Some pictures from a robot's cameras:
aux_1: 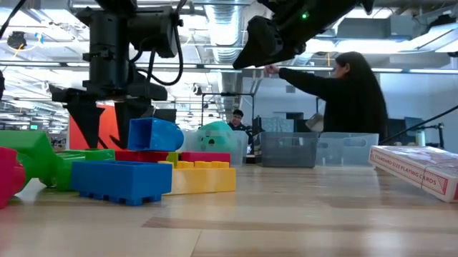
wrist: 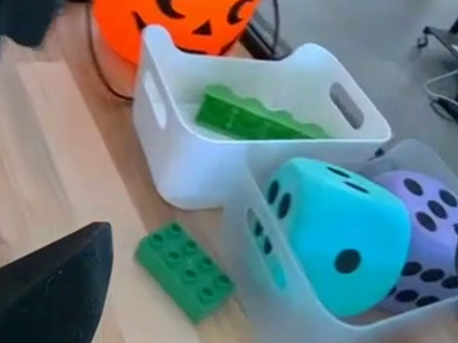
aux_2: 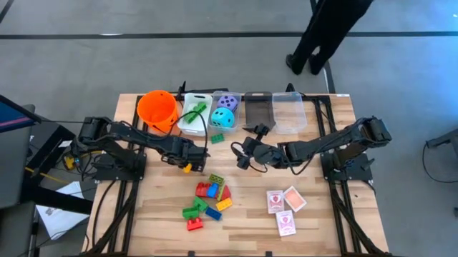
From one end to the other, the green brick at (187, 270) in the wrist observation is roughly 6.6 centimetres.
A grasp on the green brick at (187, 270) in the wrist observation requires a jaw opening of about 3.6 centimetres.
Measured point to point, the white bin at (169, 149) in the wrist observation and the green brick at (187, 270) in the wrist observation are 8.6 centimetres apart.
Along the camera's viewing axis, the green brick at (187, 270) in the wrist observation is 30.6 centimetres out.
